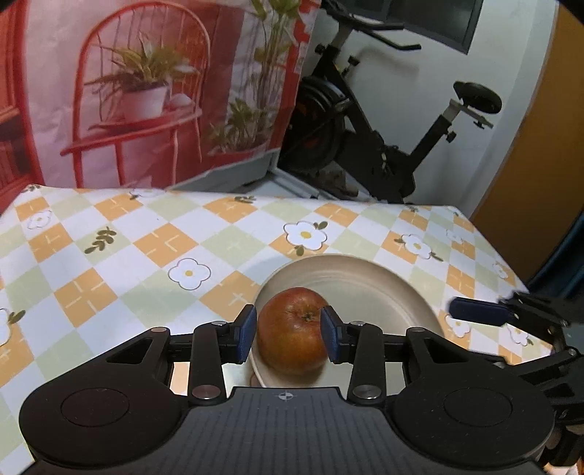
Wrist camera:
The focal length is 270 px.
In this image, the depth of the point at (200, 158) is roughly 0.893 metres.
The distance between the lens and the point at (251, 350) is 0.190 metres.
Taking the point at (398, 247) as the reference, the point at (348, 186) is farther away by 0.963 metres.
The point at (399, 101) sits 1.148 metres from the camera.
